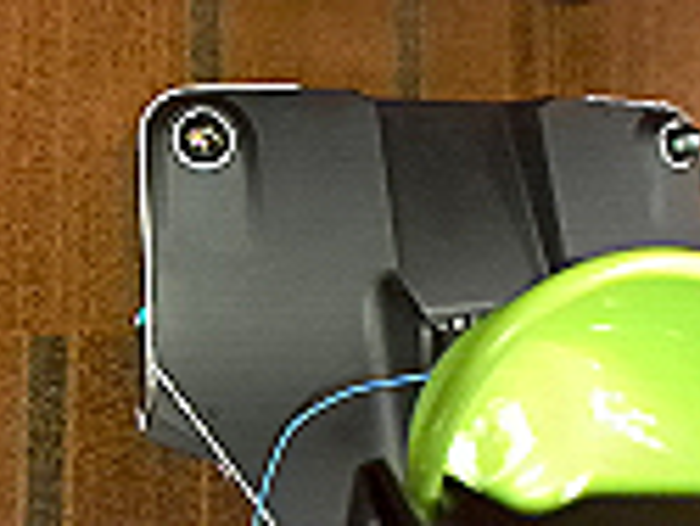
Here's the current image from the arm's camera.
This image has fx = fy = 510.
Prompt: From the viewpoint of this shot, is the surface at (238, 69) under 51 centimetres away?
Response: No.

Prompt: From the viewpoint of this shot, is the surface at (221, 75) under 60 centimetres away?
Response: No.

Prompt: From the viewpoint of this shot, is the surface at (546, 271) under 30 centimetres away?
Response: No.

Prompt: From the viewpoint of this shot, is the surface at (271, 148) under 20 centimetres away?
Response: No.

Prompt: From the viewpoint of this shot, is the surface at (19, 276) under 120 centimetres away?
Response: Yes.

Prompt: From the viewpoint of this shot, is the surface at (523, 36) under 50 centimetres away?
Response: No.

